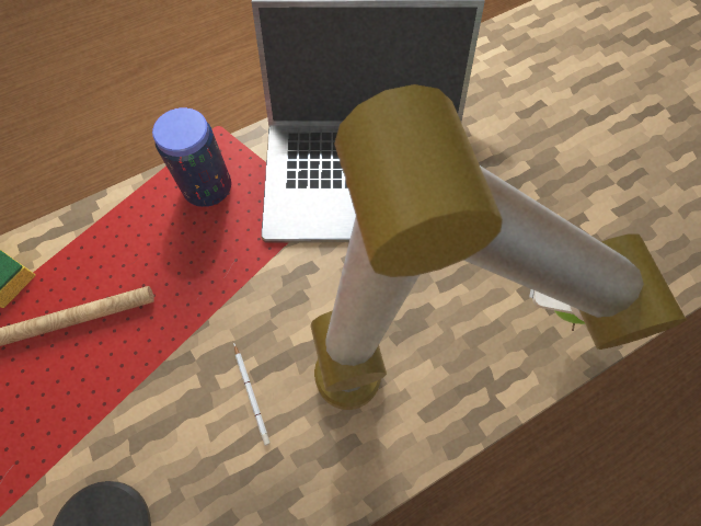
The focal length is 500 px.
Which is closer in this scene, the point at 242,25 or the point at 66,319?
the point at 66,319

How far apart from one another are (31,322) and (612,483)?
130.7 centimetres

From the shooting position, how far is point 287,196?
2.643ft

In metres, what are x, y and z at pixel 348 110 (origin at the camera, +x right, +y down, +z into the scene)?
(-0.003, -0.258, 0.841)

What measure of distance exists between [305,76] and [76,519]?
693mm

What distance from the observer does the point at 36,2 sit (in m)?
1.905

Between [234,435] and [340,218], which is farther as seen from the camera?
[340,218]

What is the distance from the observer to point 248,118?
1.686 meters

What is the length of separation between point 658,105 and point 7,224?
172.7 cm

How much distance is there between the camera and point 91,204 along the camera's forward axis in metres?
0.812

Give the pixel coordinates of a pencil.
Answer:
(252,398)

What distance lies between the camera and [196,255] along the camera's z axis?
0.776m

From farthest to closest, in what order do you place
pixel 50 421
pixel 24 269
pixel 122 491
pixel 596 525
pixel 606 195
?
pixel 596 525
pixel 606 195
pixel 24 269
pixel 50 421
pixel 122 491

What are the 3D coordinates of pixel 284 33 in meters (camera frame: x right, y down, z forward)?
(-0.099, -0.343, 0.745)

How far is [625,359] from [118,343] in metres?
1.269

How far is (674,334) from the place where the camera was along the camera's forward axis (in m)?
1.389

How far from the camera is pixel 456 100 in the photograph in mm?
830

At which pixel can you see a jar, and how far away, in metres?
[192, 156], 0.691 metres

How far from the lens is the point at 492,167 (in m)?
0.845
